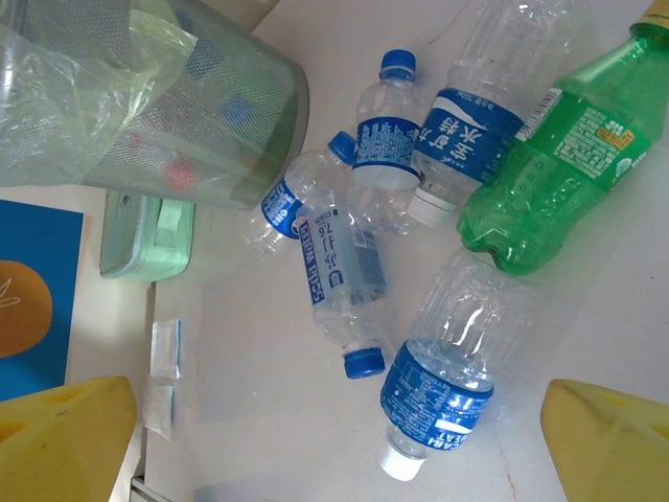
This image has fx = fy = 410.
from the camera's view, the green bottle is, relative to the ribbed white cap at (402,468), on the right.
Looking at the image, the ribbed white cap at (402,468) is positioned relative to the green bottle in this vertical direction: down.
